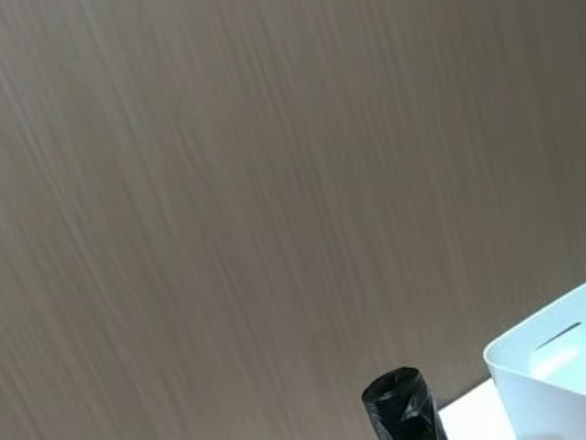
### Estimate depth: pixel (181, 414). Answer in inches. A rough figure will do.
21

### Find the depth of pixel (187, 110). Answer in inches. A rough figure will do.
21

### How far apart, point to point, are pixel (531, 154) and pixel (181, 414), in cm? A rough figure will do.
45

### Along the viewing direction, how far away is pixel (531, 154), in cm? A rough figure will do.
67

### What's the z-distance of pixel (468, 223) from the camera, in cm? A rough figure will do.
64

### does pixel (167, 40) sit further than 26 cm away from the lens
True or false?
True.

